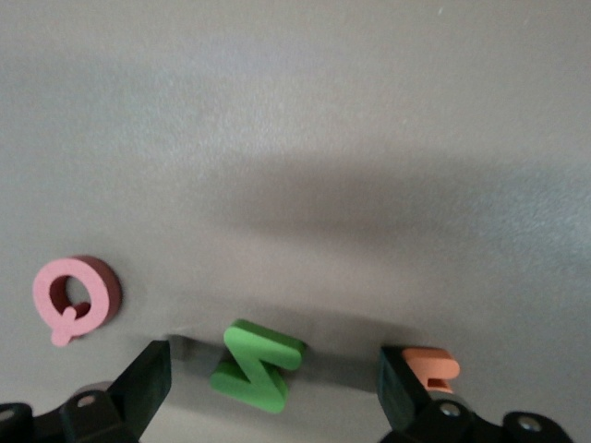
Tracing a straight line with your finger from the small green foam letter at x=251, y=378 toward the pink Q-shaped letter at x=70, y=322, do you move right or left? left
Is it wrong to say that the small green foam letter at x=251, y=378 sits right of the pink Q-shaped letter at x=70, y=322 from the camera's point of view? no
